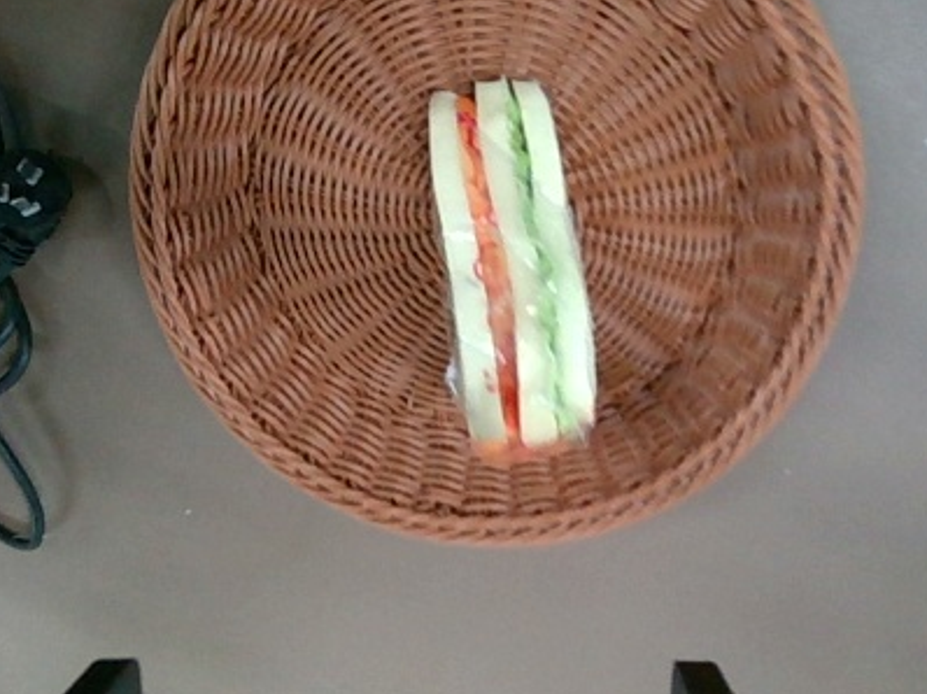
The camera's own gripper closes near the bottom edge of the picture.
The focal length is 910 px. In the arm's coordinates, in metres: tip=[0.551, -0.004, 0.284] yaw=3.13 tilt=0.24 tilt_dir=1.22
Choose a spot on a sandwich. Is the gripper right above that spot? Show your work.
Sandwich: pixel (508, 271)
Spot straight below the gripper: (483, 342)
Error right in the picture ≈ 0.008 m
Error up in the picture ≈ 0.021 m
Picture right, in the arm's axes = (cos(yaw), sin(yaw)) = (cos(3.13), sin(3.13)) = (-1.000, 0.012)
Picture up, in the arm's axes = (-sin(yaw), cos(yaw)) = (-0.012, -1.000)
Move = error right * picture right + error up * picture up = 0.008 * (-1.000, 0.012) + 0.021 * (-0.012, -1.000) = (-0.008, -0.021) m
New position = tip + move = (0.551, -0.004) + (-0.008, -0.021) = (0.543, -0.025) m
Length of the move = sqrt((-0.008)^2 + (-0.021)^2) = 0.022 m
Lined up (within 0.02 m)? 0.022 >= 0.02, so no
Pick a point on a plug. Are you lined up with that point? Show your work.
Plug: pixel (26, 196)
Spot straight below the gripper: (483, 342)
Error right in the picture ≈ -0.206 m
Error up in the picture ≈ 0.038 m
Picture right, in the arm's axes = (cos(yaw), sin(yaw)) = (cos(3.13), sin(3.13)) = (-1.000, 0.012)
Picture up, in the arm's axes = (-sin(yaw), cos(yaw)) = (-0.012, -1.000)
Move = error right * picture right + error up * picture up = -0.206 * (-1.000, 0.012) + 0.038 * (-0.012, -1.000) = (0.206, -0.040) m
New position = tip + move = (0.551, -0.004) + (0.206, -0.040) = (0.757, -0.044) m
Length of the move = sqrt(0.206^2 + (-0.040)^2) = 0.210 m
Lined up (within 0.02 m)? 0.210 >= 0.02, so no
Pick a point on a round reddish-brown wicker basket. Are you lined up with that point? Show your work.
Round reddish-brown wicker basket: pixel (231, 47)
Spot straight below the gripper: (483, 342)
Error right in the picture ≈ -0.105 m
Error up in the picture ≈ 0.098 m
Picture right, in the arm's axes = (cos(yaw), sin(yaw)) = (cos(3.13), sin(3.13)) = (-1.000, 0.012)
Picture up, in the arm's axes = (-sin(yaw), cos(yaw)) = (-0.012, -1.000)
Move = error right * picture right + error up * picture up = -0.105 * (-1.000, 0.012) + 0.098 * (-0.012, -1.000) = (0.104, -0.099) m
New position = tip + move = (0.551, -0.004) + (0.104, -0.099) = (0.655, -0.103) m
Length of the move = sqrt(0.104^2 + (-0.099)^2) = 0.144 m
Lined up (within 0.02 m)? 0.144 >= 0.02, so no
